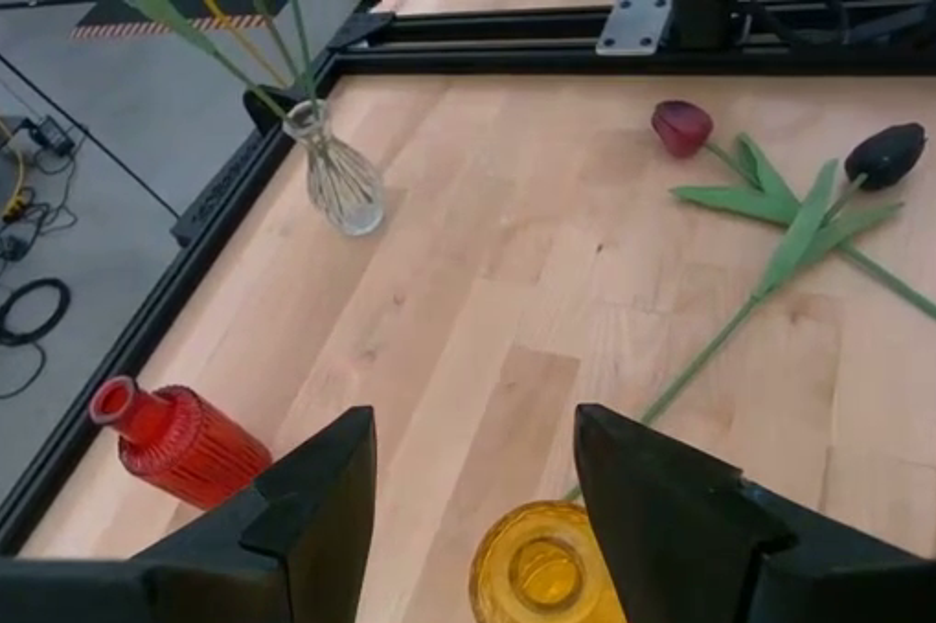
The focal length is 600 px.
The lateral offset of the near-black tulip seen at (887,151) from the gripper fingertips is 28.2 cm to the right.
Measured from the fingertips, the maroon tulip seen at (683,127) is 41.1 cm away.
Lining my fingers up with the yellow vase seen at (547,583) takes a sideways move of 4.1 cm to the right.
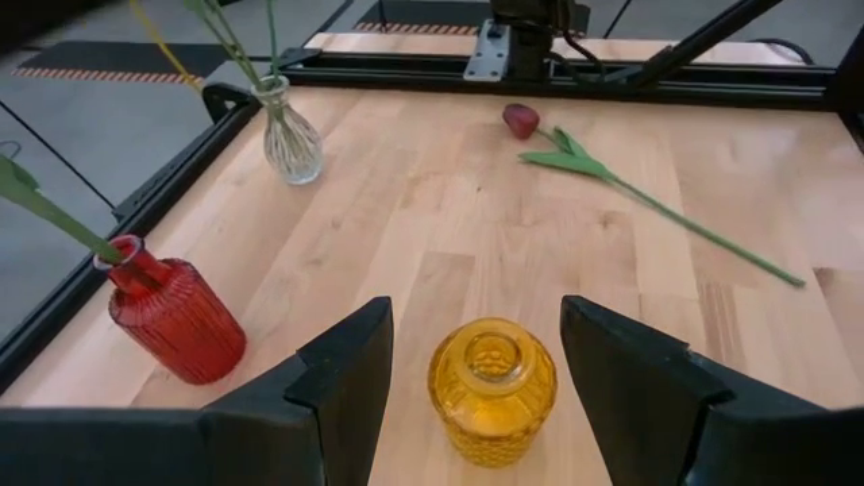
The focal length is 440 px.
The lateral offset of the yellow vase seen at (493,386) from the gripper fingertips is 1.9 cm to the right.
